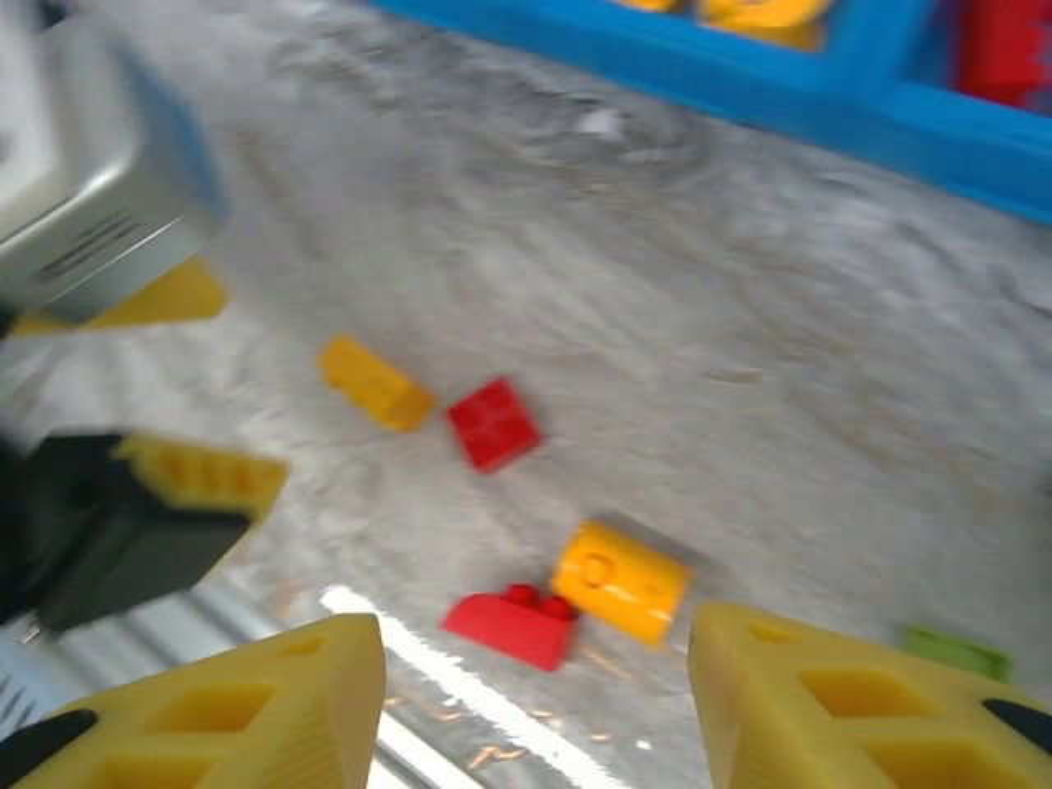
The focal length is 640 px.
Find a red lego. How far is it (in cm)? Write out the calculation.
Pixel: (523, 625)
Edges: (467, 598), (569, 641)
Size in the image = √((569 - 467)² + (641 - 598)²) = 111 px
Actual size ≈ 4.2 cm
Depth = focal length · actual size / size in the image = 640 · 4.2 / 111 = 24.2 cm
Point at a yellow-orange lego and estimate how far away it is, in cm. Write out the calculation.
Pixel: (612, 576)
Edges: (564, 553), (674, 608)
Size in the image = √((674 - 564)² + (608 - 553)²) = 123 px
Actual size ≈ 4.5 cm
Depth = focal length · actual size / size in the image = 640 · 4.5 / 123 = 23.4 cm
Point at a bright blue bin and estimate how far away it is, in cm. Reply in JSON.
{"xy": [867, 97], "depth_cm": 23.3}
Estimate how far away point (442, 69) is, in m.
0.362
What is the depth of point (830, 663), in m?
0.071
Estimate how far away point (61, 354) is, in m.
0.381
